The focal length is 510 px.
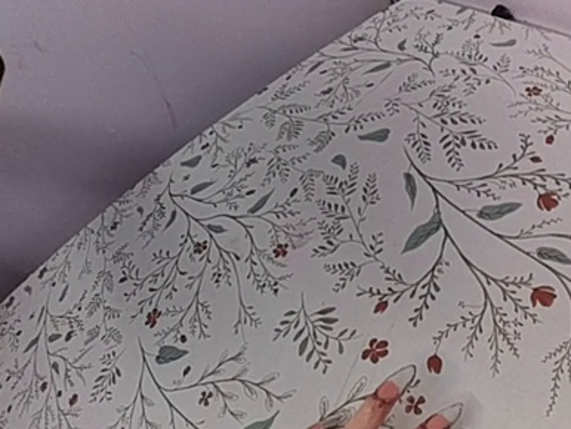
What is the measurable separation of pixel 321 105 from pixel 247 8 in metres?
0.203

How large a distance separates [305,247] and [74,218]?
410 mm

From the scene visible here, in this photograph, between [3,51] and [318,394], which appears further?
[3,51]

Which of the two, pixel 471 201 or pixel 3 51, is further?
pixel 3 51

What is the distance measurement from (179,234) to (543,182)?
32.4 cm

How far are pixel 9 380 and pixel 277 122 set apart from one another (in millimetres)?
400

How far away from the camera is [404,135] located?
416 mm

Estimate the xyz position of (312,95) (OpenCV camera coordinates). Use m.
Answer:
(0.028, -0.129, 0.537)

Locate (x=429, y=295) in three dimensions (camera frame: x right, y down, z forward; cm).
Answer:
(8.9, 5.0, 30.0)

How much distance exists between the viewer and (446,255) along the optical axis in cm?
31.3

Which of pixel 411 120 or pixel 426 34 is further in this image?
pixel 426 34

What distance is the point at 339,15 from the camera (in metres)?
0.665

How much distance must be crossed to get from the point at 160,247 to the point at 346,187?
7.60 inches

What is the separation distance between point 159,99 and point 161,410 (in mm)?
414

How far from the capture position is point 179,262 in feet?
1.468

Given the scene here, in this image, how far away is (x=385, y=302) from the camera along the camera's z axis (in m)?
0.312

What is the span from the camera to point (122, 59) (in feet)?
1.921

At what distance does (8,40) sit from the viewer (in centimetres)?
51.5

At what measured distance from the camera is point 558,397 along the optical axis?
217 mm

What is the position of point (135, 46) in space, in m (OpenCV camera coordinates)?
(-0.187, -0.207, 0.584)

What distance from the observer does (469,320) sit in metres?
0.274

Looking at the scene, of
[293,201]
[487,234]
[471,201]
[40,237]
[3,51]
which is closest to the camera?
[487,234]

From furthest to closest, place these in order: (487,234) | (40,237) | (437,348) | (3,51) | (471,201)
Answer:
1. (40,237)
2. (3,51)
3. (471,201)
4. (487,234)
5. (437,348)
